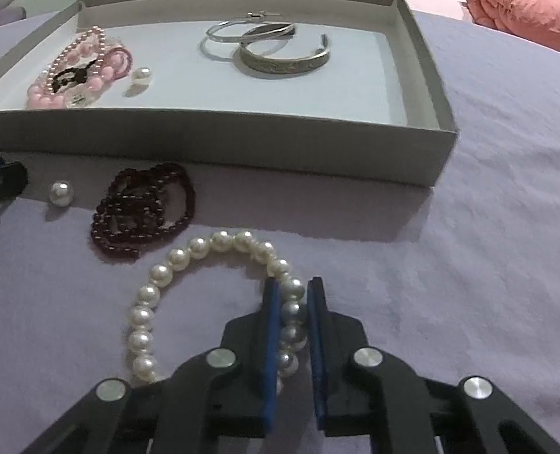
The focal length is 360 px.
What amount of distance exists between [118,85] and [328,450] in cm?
24.4

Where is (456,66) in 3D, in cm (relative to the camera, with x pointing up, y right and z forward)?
(12.6, 13.9, 23.7)

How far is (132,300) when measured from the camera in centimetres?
13.0

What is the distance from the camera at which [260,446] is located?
0.327 feet

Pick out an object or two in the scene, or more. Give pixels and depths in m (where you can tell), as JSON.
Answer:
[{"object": "white pearl bracelet", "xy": [154, 289]}, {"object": "loose pearl earring", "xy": [59, 192], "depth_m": 0.151}]

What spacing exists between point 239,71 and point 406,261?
164 mm

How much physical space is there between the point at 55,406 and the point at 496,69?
363 millimetres

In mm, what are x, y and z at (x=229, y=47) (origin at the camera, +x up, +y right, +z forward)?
(135, -39, 244)

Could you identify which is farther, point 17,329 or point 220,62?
point 220,62

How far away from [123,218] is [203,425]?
0.376 feet

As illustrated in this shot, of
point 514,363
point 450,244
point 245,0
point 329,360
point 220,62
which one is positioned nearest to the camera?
point 329,360

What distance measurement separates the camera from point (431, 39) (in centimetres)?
26.5

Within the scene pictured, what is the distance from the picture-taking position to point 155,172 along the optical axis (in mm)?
163

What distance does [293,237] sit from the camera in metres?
0.147

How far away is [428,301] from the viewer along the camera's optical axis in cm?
12.8

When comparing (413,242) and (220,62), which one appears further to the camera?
(220,62)

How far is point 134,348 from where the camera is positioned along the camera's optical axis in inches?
4.59

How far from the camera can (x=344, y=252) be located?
0.142 metres
